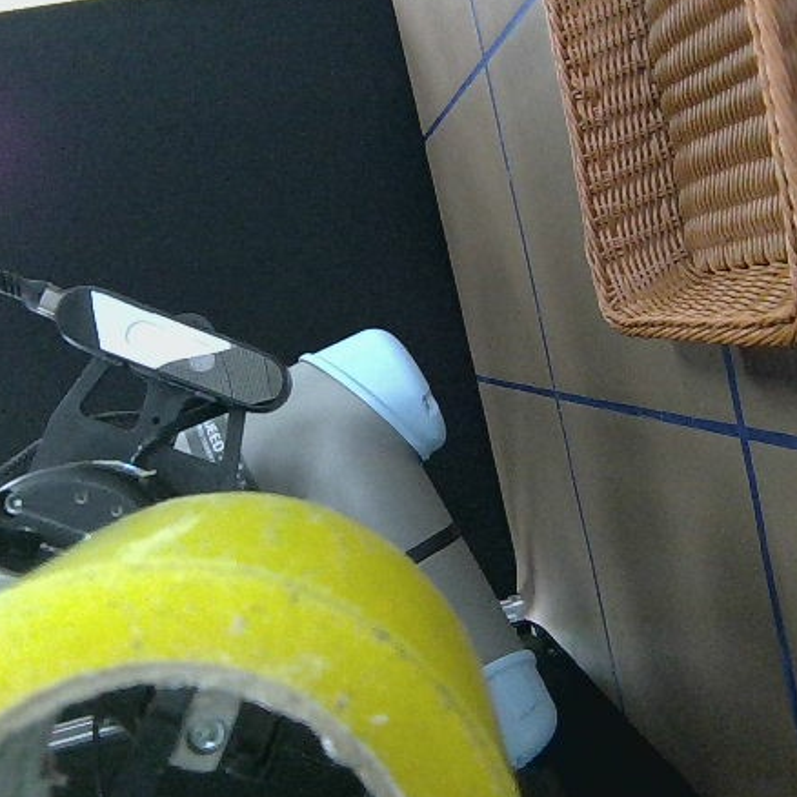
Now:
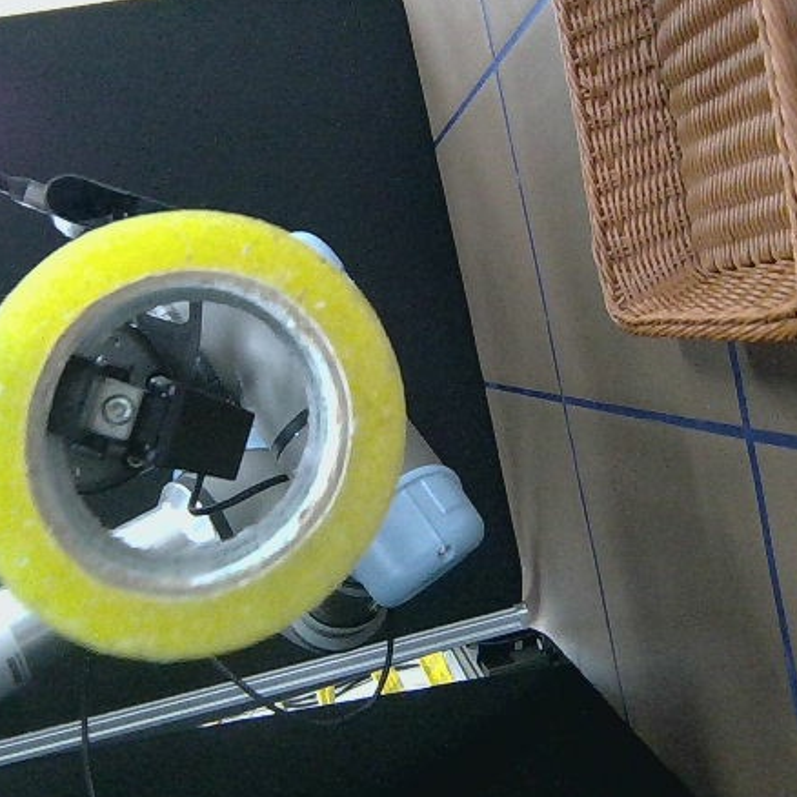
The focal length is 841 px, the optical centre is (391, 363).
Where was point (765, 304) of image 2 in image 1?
[759, 308]
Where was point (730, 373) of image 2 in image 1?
[724, 373]
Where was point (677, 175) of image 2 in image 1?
[670, 176]
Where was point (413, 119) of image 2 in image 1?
[403, 114]
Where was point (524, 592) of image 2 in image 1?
[519, 583]
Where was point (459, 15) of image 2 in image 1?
[448, 11]
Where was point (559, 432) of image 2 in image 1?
[553, 427]
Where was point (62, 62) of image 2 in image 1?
[49, 61]
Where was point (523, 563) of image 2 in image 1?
[517, 556]
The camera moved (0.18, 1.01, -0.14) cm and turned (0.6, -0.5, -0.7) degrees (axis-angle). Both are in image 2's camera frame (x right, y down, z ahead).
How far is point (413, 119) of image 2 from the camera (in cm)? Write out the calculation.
In image 1: (403, 114)
Lens distortion: small
Corrected for the turn = (403, 114) rotated by (-0.6, 0.5, 0.7) degrees = (413, 124)
Shift in y = 124 - 119 = 5 px, too small to triangulate
Depth ≈ 138.6 cm
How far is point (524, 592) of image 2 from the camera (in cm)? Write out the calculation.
In image 1: (519, 583)
Lens distortion: small
Corrected for the turn = (519, 583) rotated by (-0.6, 0.5, 0.7) degrees = (524, 594)
Shift in y = 594 - 592 = 2 px, too small to triangulate
Depth ≈ 141.7 cm
